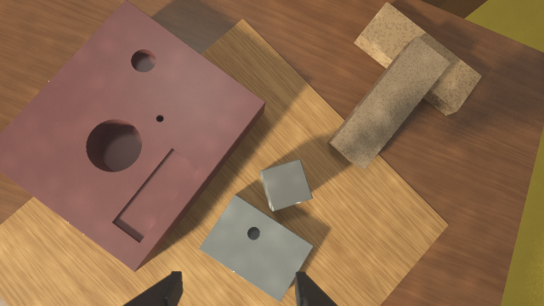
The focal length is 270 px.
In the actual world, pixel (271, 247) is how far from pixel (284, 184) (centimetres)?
6 cm.
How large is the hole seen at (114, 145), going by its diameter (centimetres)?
5 cm.
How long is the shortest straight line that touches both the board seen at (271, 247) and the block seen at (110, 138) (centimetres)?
3 cm.
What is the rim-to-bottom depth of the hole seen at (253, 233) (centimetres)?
1 cm.
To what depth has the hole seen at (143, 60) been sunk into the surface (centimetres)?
1 cm.
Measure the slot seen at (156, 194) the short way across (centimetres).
3 cm.
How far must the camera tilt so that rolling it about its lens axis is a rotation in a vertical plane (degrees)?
82°.
